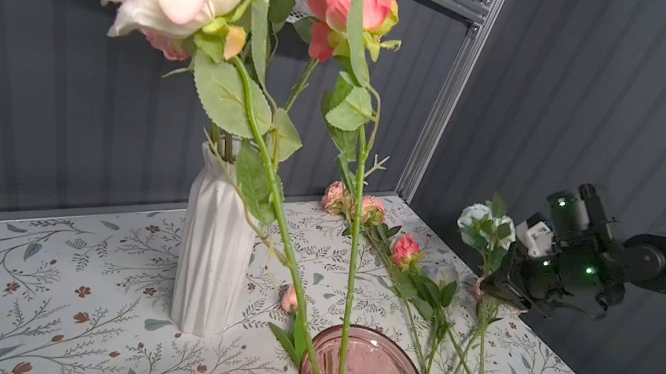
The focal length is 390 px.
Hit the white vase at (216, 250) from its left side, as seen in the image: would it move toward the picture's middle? yes
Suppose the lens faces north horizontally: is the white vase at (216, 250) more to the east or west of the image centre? west
